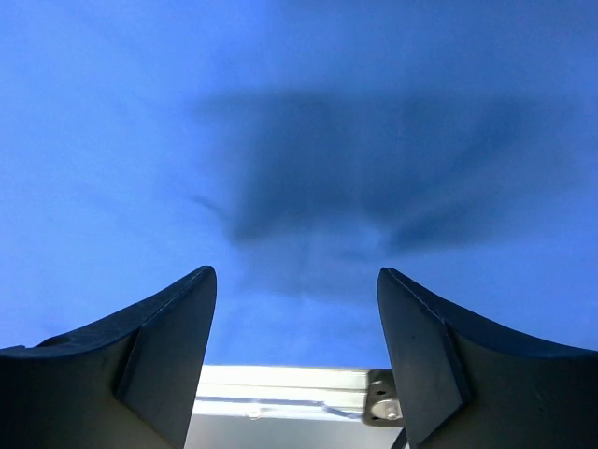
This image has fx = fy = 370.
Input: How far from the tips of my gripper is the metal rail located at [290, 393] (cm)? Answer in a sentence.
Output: Measured at the fingertips, my distance to the metal rail located at [290, 393] is 15.2 cm.
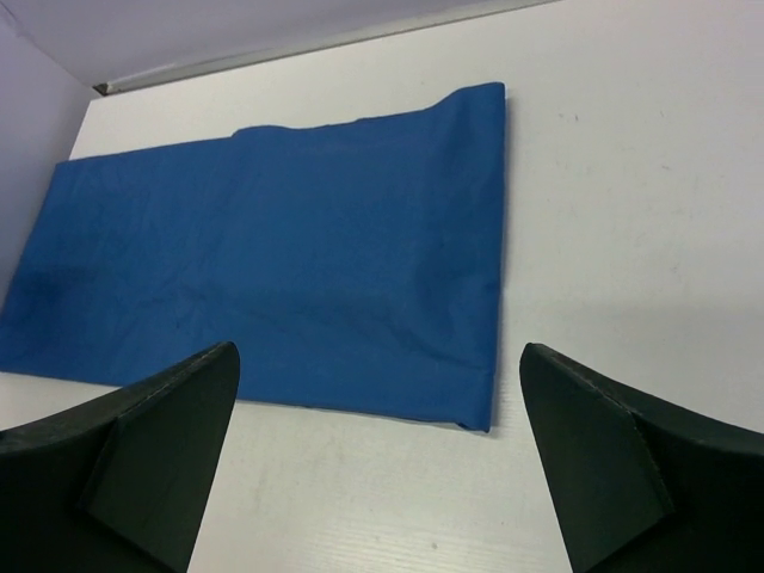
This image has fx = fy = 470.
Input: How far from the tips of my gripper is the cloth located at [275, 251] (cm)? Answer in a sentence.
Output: Measured at the fingertips, my distance to the cloth located at [275, 251] is 44.4 cm.
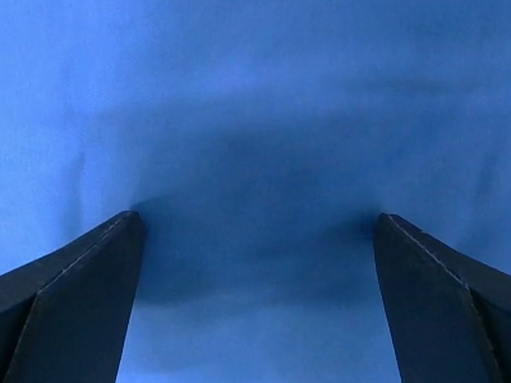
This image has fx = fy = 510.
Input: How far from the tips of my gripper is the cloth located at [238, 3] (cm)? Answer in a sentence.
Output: Measured at the fingertips, my distance to the cloth located at [238, 3] is 6.1 cm.
